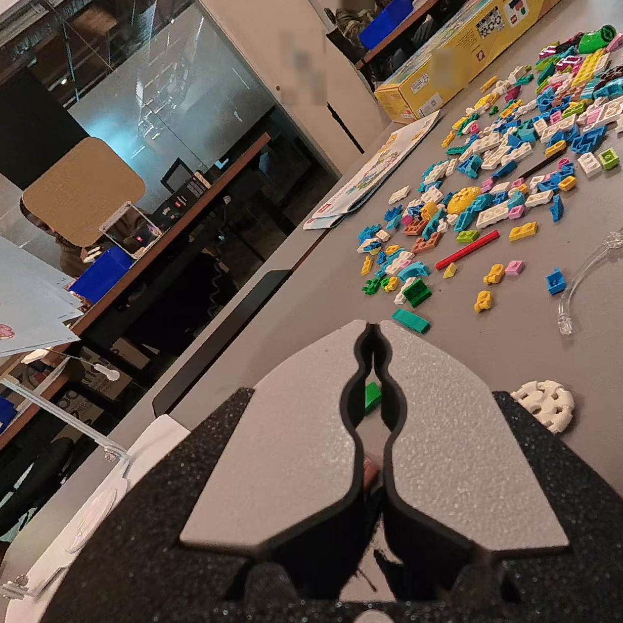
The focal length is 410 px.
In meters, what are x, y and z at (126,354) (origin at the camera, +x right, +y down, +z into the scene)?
(-0.915, 0.239, 2.235)

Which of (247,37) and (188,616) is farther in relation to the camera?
(247,37)

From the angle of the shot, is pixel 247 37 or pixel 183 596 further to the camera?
pixel 247 37

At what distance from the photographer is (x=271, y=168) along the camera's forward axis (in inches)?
171.89

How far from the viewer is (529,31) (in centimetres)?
55.9

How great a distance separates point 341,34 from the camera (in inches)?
119.66

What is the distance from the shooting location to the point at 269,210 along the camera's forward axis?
2246 mm

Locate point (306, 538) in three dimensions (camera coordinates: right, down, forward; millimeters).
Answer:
(0, 37, 63)

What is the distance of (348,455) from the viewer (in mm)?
76

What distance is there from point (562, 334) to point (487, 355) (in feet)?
0.120

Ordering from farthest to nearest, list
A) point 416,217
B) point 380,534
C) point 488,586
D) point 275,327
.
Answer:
point 275,327 > point 416,217 > point 380,534 > point 488,586

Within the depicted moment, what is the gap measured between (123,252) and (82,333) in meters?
0.357

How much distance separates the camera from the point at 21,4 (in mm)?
3388

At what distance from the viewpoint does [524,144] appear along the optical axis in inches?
12.49

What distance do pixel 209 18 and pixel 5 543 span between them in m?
4.048

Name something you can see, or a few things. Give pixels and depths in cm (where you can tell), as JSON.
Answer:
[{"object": "red rod", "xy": [467, 249], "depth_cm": 27.1}, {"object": "yellow box", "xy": [478, 43]}]

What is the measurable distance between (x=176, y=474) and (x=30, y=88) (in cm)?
173.1

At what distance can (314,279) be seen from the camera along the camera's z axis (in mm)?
470
